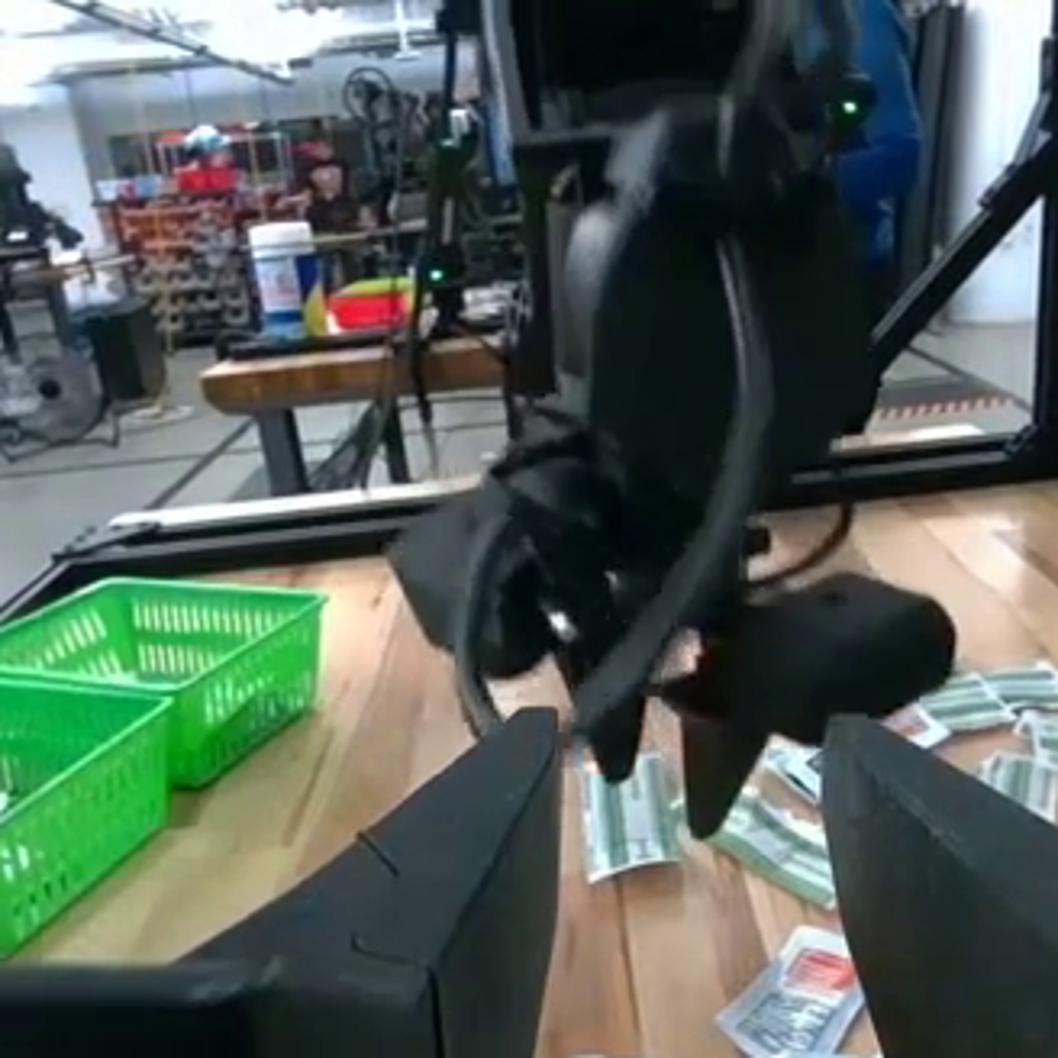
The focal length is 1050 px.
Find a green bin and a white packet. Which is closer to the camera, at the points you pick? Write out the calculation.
Green bin: pixel (246, 688), depth ≈ 49.1 cm
White packet: pixel (791, 1014), depth ≈ 31.9 cm
Compare the depths: 31.9 < 49.1
Answer: white packet
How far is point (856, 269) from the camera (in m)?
0.218
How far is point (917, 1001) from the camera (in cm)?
8.3
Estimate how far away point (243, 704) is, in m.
0.491
